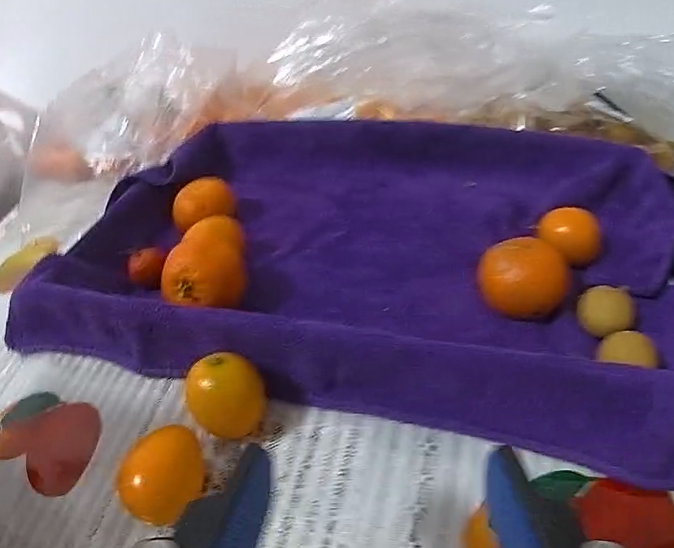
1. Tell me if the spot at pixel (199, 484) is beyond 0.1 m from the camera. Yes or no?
Yes
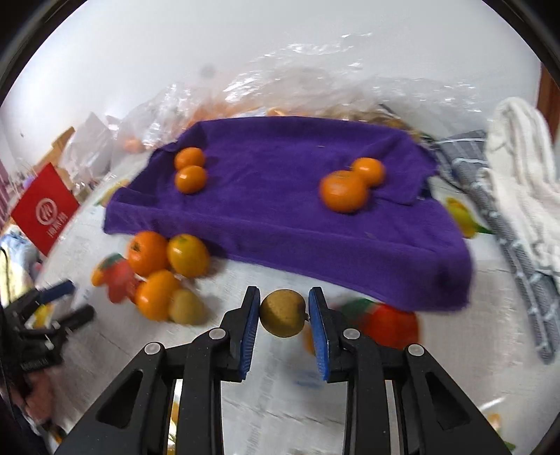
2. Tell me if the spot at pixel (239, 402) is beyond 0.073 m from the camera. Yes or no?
Yes
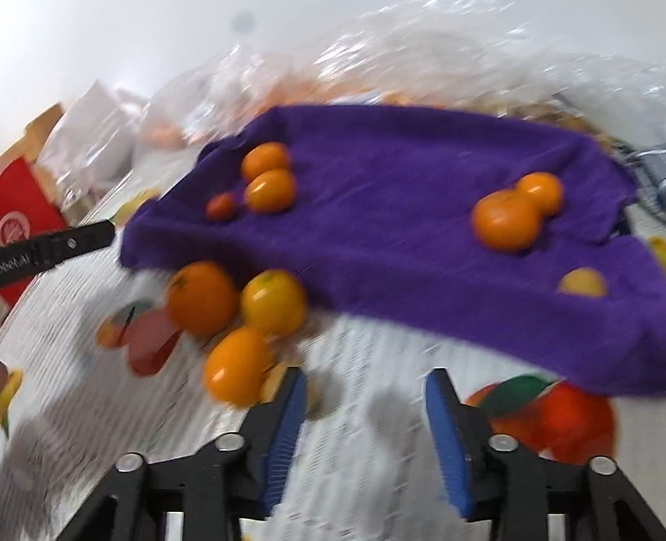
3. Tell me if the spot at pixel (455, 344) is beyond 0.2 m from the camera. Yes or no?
No
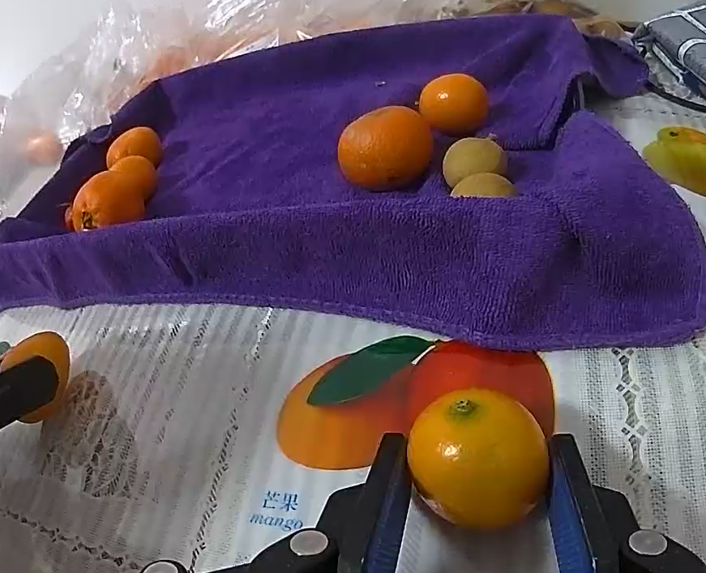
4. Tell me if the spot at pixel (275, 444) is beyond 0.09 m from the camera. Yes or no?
Yes
